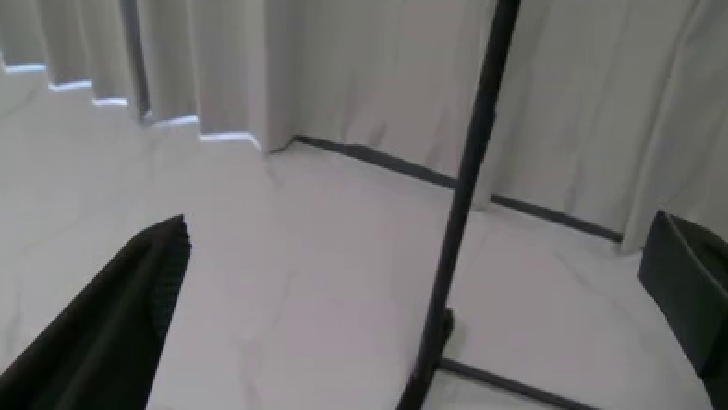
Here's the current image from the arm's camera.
Of the spot at pixel x=274, y=204 and the spot at pixel x=189, y=102, the more distant from the viewpoint is the spot at pixel x=189, y=102.
Of the spot at pixel x=298, y=338 and the spot at pixel x=488, y=261, the more distant from the viewpoint is the spot at pixel x=488, y=261.
Of the spot at pixel x=32, y=313 and the spot at pixel x=468, y=41, the more distant from the viewpoint is the spot at pixel x=468, y=41.
In this image, the depth of the spot at pixel x=619, y=32 is roughly 1.31 m.
The distance of the spot at pixel x=189, y=102 from the spot at pixel x=488, y=261 is about 0.93 m.
